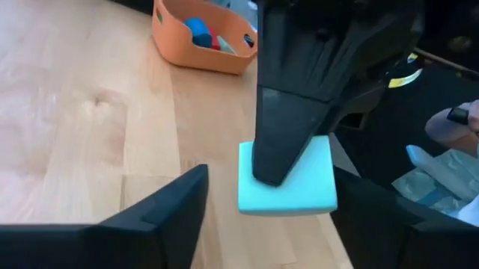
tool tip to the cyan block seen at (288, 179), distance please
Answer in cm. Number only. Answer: 2.0
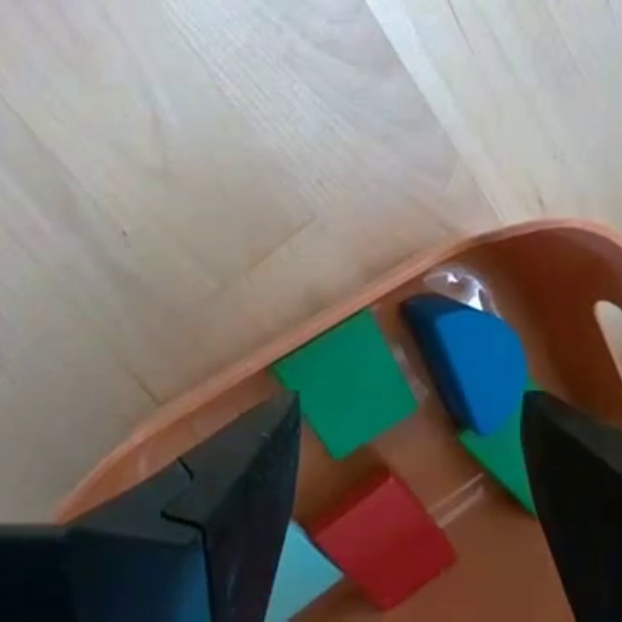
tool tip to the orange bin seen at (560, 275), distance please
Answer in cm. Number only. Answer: 6.9
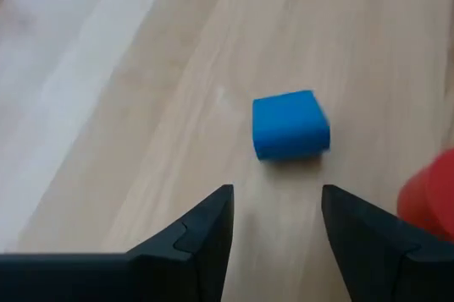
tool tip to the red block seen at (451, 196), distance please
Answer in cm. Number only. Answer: 5.9
